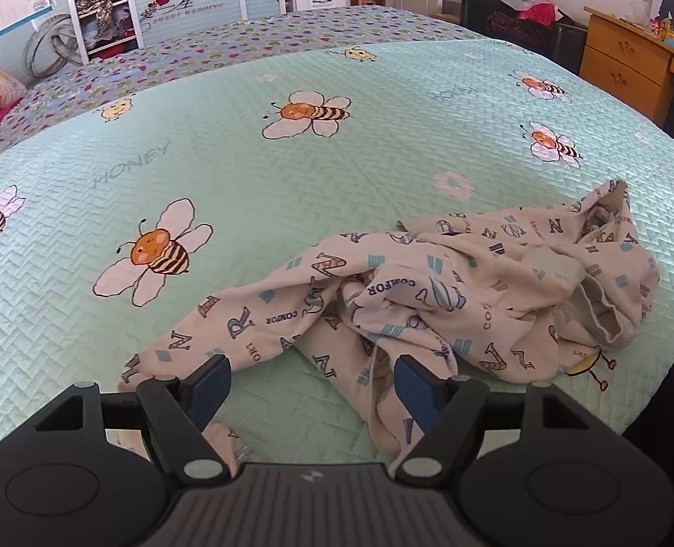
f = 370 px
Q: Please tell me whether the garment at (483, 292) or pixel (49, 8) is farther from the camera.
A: pixel (49, 8)
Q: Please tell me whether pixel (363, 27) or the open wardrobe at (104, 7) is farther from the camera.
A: the open wardrobe at (104, 7)
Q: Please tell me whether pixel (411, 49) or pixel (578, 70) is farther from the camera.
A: pixel (578, 70)
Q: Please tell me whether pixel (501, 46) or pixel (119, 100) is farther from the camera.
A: pixel (501, 46)
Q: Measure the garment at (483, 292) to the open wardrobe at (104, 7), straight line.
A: ~100.1 in
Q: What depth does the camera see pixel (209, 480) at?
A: ~2.1 in
